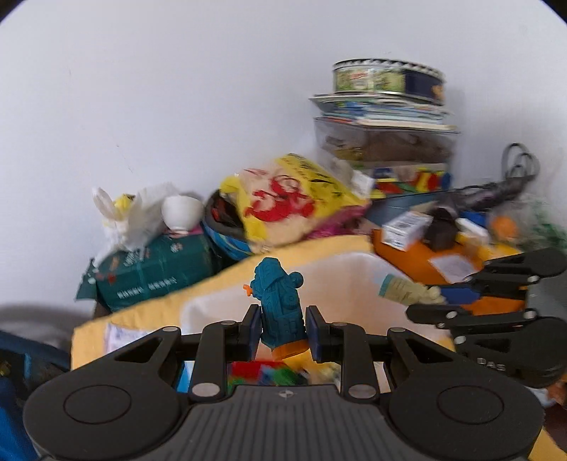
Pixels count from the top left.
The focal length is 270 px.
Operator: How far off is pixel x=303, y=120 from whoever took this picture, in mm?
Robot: 644
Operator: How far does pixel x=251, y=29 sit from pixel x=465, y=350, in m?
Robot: 0.713
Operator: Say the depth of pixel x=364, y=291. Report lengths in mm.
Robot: 381
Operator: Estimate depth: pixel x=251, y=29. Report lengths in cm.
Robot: 46.6
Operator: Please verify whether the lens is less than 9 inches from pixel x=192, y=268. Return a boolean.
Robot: False
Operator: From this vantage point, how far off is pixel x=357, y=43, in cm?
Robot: 56.6
